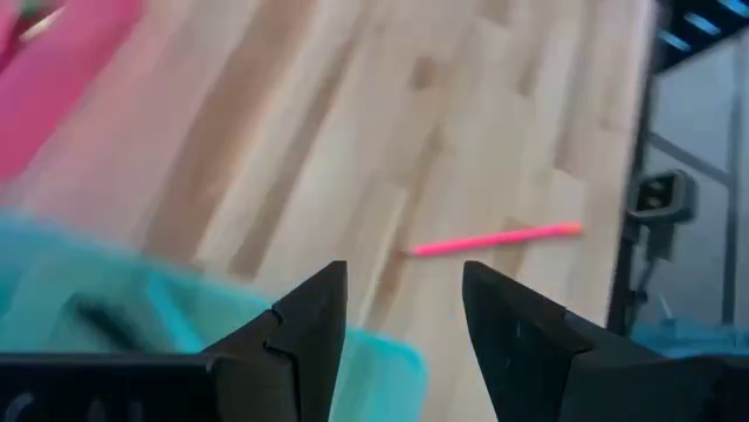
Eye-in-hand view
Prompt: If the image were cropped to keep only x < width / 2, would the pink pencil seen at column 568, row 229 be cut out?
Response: yes

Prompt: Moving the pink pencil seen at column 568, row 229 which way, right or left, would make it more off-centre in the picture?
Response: right

